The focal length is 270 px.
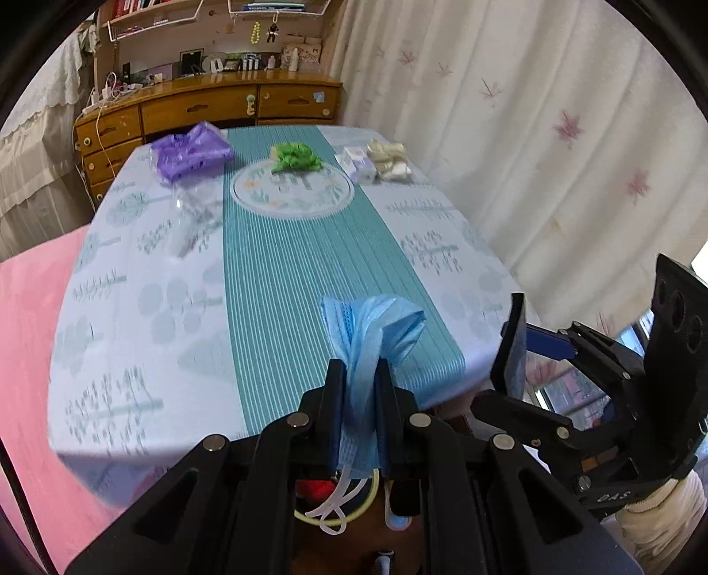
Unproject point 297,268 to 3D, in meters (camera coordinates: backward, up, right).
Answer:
(-0.304, 0.035, -0.063)

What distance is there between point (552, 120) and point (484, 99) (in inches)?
6.40

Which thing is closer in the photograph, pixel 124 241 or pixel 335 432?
pixel 335 432

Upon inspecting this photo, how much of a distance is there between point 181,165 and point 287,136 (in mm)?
286

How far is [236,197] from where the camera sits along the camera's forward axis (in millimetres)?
362

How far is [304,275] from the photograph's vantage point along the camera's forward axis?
0.984ft

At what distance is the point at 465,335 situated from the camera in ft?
0.982

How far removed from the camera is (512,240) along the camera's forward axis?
16.84 inches

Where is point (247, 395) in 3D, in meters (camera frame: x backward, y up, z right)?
(-0.209, -0.082, -0.090)

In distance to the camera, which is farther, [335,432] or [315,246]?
[315,246]

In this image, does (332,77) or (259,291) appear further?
(332,77)

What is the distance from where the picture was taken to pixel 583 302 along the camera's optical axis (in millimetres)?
312

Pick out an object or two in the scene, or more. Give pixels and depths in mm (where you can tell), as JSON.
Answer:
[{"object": "crumpled blue face mask", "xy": [374, 330], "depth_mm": 111}, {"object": "small tissue pack", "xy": [359, 164], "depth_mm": 430}, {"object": "purple bag", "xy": [190, 151], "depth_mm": 361}, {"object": "clear plastic wrapper", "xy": [195, 217]}]

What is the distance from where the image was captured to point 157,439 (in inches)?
6.36

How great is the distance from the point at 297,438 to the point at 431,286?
29.3 cm

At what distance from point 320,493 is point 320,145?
872 millimetres

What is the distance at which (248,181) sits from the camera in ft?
1.284

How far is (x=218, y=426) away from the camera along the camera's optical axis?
18.6 cm
